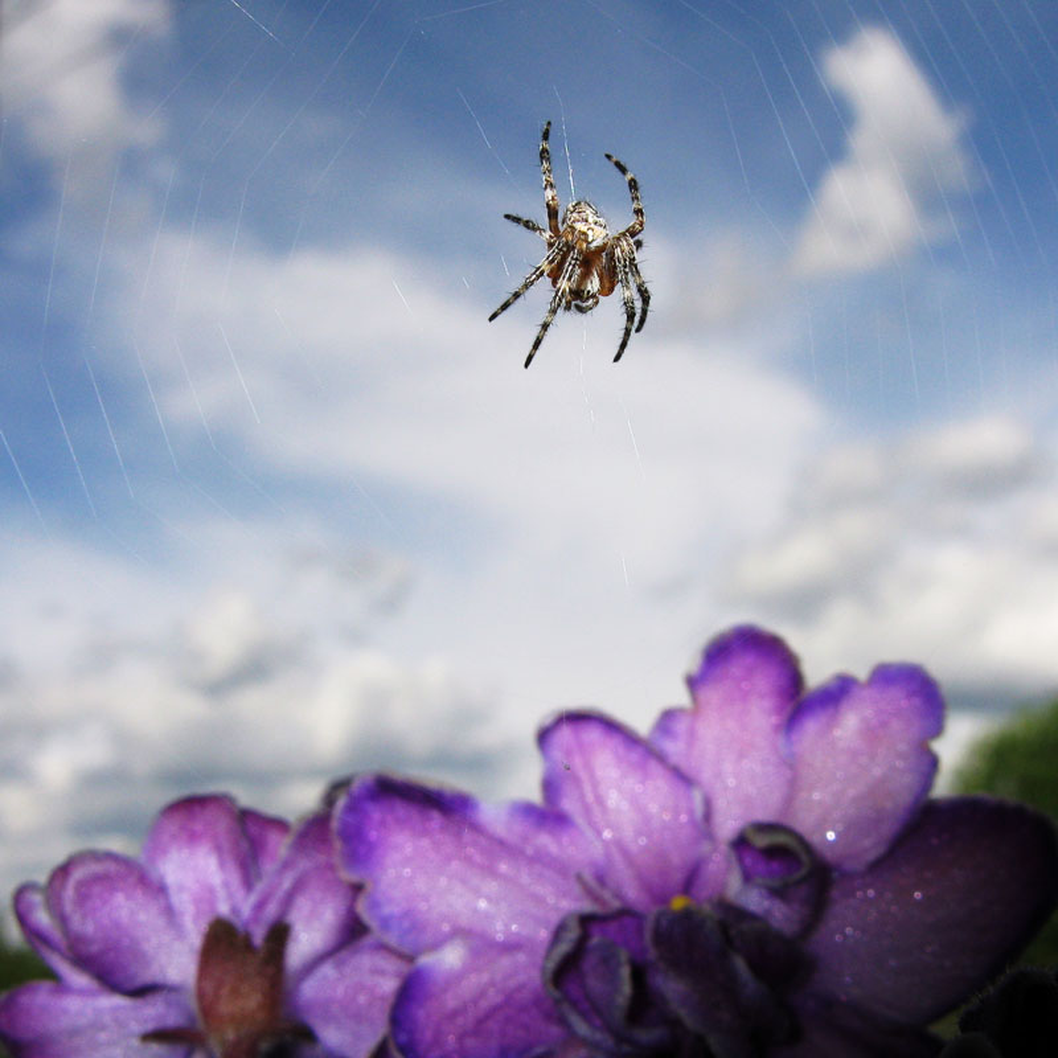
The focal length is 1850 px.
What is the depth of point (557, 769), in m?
0.14
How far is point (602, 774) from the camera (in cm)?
13.5
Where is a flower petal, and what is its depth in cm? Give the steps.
Position in the image: (455, 864)
Opposite edges: (339, 840), (582, 890)
Span in pixels = √((582 − 339)² + (890 − 840)²) = 248 px
Real span ≈ 1.8 cm
Distance from the camera = focal length × real span ÷ span in pixels = 1850 × 1.8 ÷ 248 = 13.4 cm
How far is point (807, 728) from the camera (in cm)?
13.4
